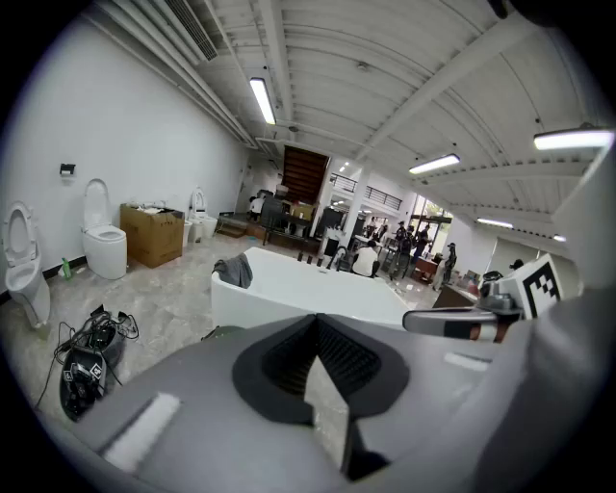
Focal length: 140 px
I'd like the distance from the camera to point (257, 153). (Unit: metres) 4.612 metres
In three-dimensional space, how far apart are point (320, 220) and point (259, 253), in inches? 112.0 inches
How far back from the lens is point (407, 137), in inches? 75.8 inches
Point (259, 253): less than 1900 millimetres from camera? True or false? true
